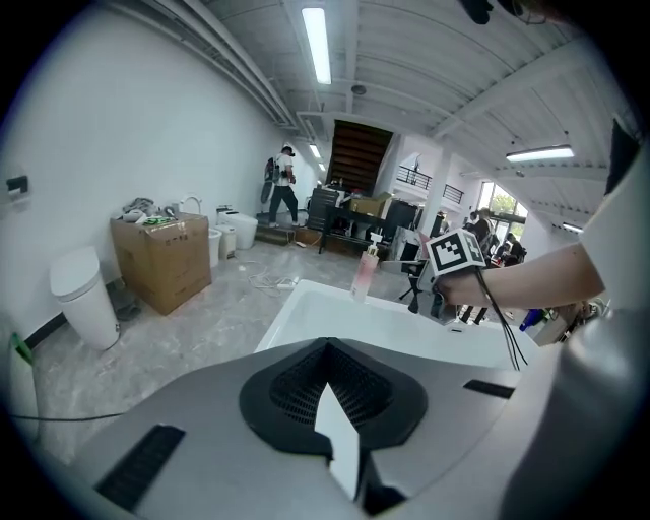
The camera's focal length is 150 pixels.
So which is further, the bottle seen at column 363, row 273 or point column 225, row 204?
Point column 225, row 204.
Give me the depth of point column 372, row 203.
285cm.
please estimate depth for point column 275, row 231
285cm.
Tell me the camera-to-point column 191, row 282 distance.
104cm.
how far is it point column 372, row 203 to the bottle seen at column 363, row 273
269cm.
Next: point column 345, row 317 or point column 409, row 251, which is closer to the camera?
Point column 345, row 317.
